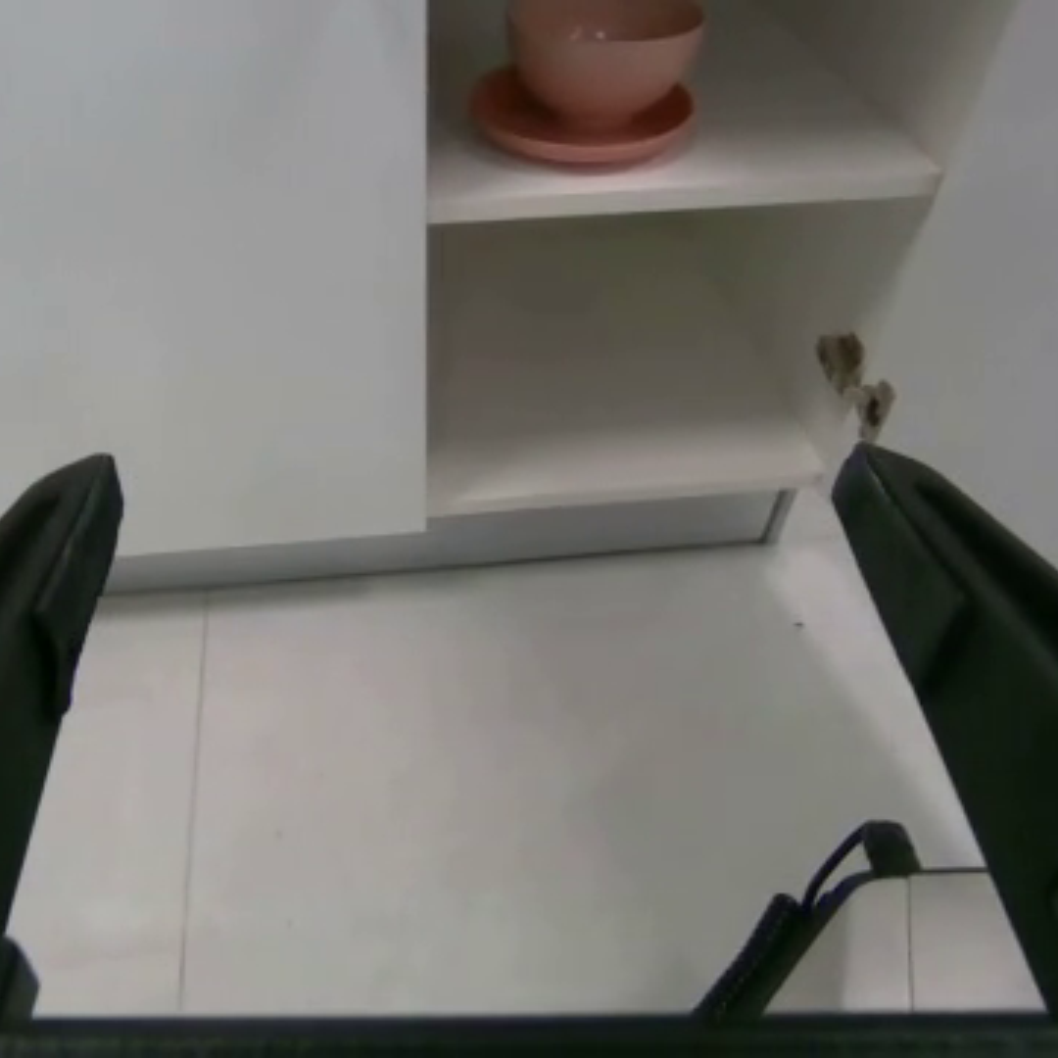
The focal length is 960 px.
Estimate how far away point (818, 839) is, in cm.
76.0
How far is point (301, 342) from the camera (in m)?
0.699
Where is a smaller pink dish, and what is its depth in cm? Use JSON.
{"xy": [521, 127], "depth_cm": 69.4}
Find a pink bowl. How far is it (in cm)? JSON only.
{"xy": [601, 48], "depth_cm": 65.5}
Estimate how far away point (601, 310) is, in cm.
101.1
